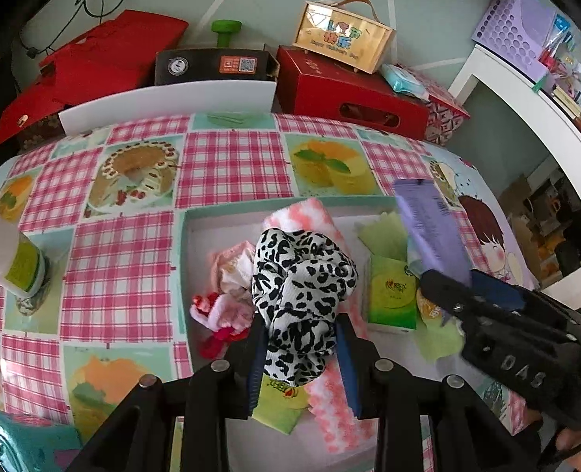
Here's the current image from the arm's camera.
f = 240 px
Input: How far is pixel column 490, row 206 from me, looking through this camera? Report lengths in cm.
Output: roughly 35.1 cm
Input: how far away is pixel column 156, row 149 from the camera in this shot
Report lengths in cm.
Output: roughly 25.1 cm
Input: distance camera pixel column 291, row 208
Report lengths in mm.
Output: roughly 161 mm
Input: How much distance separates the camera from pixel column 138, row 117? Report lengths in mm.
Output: roughly 307 mm
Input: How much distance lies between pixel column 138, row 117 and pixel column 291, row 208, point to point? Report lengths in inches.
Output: roughly 13.4 in
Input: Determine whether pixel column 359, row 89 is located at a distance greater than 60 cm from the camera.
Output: no
